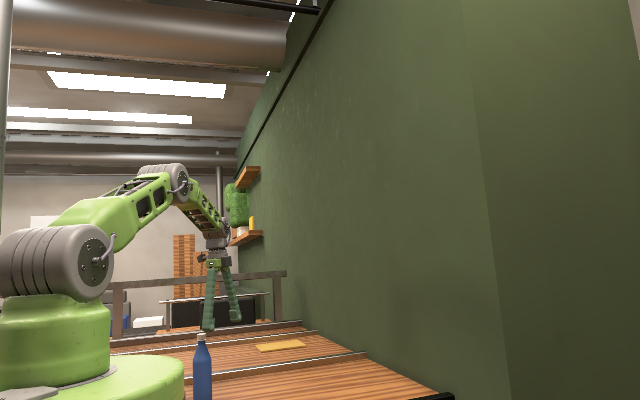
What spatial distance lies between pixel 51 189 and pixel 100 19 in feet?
12.832

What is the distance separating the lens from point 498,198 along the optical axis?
1.081m

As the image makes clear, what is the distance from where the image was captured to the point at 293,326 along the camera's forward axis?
2.753 m

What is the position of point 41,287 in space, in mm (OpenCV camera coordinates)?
(-410, 129, 597)

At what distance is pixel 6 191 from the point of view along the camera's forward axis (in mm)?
5506

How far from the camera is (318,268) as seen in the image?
2.417 metres

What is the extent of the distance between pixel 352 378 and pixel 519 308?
2.329ft

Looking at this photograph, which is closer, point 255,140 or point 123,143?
point 255,140

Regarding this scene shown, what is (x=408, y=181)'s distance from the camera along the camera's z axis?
143.6 centimetres

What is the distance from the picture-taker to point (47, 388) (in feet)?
1.794

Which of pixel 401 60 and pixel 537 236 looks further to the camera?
pixel 401 60

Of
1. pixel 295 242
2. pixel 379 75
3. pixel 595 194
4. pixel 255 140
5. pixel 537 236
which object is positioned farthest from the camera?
pixel 255 140

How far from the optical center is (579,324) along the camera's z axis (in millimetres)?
1096

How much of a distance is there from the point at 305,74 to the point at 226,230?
1545 mm

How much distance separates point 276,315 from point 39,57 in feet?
10.153

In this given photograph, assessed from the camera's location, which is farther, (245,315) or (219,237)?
(245,315)

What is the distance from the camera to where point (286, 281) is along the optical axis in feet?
10.451

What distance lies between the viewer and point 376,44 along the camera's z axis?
5.444 ft

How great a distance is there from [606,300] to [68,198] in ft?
20.776

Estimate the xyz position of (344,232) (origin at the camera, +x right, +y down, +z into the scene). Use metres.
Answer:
(0.122, 0.162, 2.017)

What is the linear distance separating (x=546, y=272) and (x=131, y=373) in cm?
101.5

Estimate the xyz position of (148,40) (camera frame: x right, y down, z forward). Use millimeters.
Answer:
(-1196, -1112, 2826)

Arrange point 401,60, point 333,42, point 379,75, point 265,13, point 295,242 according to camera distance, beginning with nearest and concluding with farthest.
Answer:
1. point 401,60
2. point 379,75
3. point 333,42
4. point 295,242
5. point 265,13
